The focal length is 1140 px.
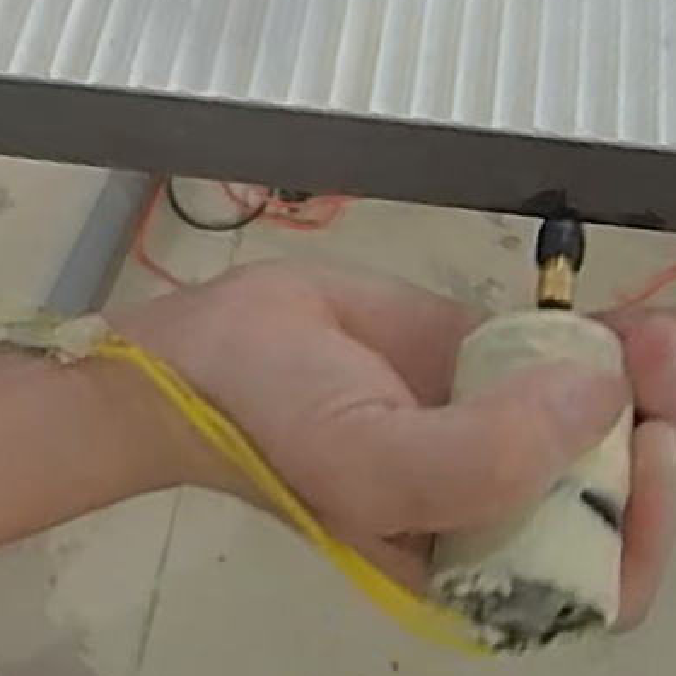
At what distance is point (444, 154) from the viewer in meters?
0.314

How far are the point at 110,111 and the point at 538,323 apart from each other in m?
0.137

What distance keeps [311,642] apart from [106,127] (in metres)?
0.958

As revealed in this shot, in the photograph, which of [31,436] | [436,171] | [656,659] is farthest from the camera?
[656,659]

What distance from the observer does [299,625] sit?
1.219 metres

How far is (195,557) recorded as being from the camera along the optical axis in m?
1.247

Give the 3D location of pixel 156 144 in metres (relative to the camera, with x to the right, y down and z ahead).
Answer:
(-0.053, -0.056, 0.332)

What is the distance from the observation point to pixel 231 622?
1.228 meters

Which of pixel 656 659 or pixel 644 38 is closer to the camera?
pixel 644 38

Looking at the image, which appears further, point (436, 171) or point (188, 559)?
point (188, 559)

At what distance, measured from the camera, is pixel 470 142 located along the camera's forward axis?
0.308 meters

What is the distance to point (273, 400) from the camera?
0.263 m

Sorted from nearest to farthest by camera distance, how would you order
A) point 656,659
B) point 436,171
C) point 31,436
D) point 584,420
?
point 584,420
point 31,436
point 436,171
point 656,659

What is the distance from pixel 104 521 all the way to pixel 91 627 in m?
0.110

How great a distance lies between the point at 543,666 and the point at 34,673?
0.521 m

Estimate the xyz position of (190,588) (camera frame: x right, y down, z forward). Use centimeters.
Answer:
(-15.8, 26.8, 124.2)

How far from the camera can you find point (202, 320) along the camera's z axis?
28.9 centimetres

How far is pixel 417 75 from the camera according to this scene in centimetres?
31.4

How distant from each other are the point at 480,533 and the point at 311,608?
101.1 cm

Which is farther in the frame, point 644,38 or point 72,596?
point 72,596

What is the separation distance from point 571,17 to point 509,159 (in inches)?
1.98

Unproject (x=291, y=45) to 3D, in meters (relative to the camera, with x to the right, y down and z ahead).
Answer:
(-0.013, -0.083, 0.321)

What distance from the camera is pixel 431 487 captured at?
24.4cm
